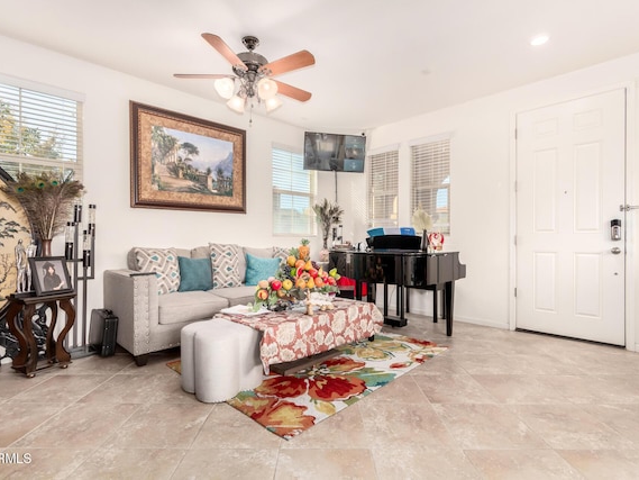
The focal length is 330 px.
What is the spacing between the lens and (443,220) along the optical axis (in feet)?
15.1

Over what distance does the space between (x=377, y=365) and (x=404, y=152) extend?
10.8 feet

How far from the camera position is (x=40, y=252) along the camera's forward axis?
9.31 ft

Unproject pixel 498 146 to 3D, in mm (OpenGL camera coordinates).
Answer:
(2164, 1134, -4125)

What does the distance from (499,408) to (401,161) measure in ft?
11.9

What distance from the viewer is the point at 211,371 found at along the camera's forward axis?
6.99 ft

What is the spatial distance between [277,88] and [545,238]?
329 cm

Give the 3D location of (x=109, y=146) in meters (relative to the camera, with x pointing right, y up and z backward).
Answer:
(-2.19, 0.97, -3.43)

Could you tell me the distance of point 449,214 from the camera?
4540 mm

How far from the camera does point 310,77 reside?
11.8 ft

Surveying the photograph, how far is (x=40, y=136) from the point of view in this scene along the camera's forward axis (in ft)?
9.95

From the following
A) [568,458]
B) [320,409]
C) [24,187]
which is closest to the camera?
[568,458]

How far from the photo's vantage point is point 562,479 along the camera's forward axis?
1509 millimetres

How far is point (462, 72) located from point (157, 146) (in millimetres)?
3414

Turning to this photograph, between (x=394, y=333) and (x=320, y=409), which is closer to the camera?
(x=320, y=409)

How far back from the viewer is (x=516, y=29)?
9.12 feet

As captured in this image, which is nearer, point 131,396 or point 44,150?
point 131,396

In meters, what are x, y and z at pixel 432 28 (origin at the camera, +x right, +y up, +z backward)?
(0.92, 1.73, -2.76)

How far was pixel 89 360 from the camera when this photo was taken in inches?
115

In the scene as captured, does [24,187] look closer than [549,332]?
Yes

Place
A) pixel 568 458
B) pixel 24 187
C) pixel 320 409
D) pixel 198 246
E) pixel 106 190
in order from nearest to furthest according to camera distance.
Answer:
pixel 568 458
pixel 320 409
pixel 24 187
pixel 106 190
pixel 198 246

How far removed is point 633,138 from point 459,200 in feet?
5.59

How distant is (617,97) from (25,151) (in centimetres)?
561
